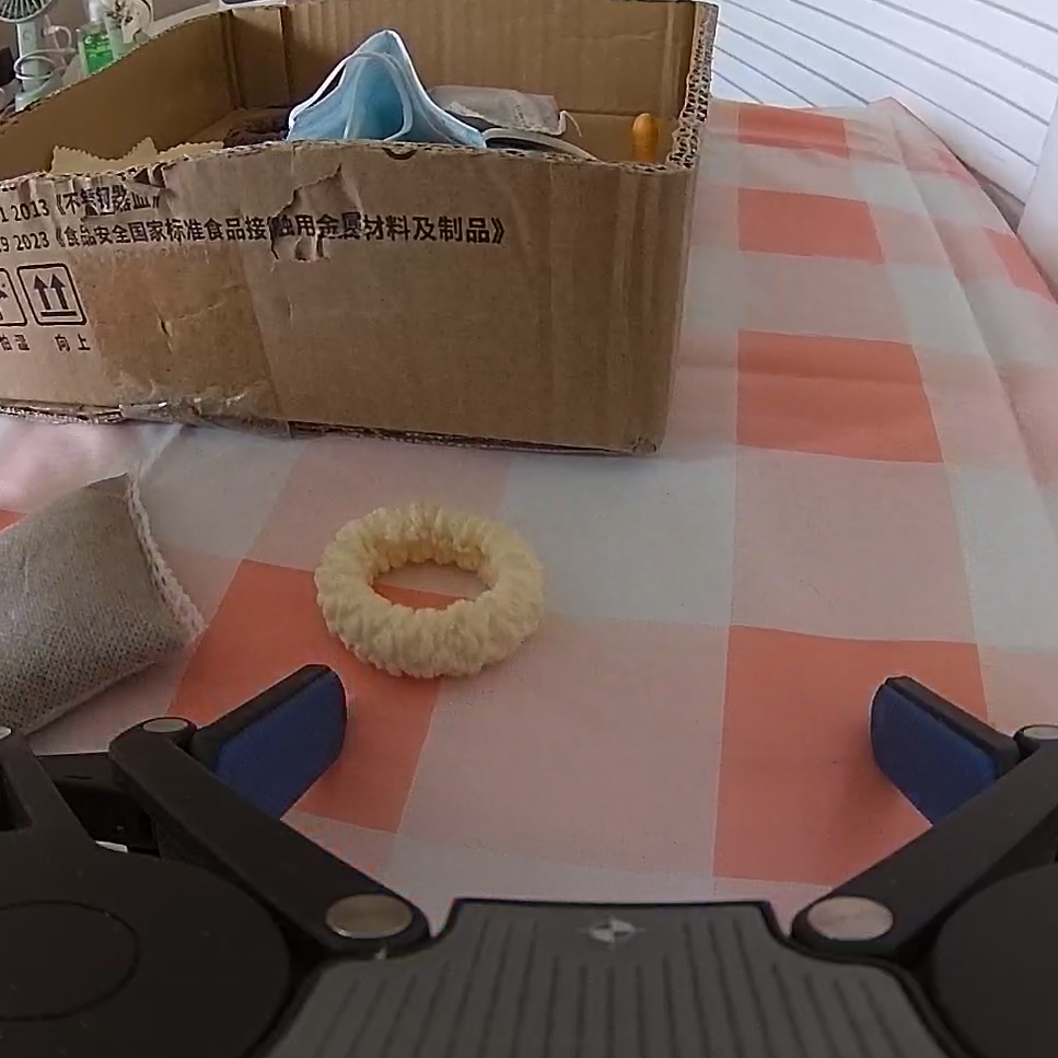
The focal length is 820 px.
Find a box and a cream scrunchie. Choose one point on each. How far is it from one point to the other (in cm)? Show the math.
Box: at (380, 287), depth ≈ 16.5 cm
Cream scrunchie: at (429, 642), depth ≈ 14.9 cm
Offset in the image plane ≈ 7.3 cm
Depth offset = 16.5 − 14.9 = 1.6 cm
Straight-line distance = √(offset in the image plane² + depth offset²) = √(7.3² + 1.6²) = 7.5 cm
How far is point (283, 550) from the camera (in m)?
0.17
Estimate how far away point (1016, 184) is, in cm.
37.4
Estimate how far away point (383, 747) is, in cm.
14.1
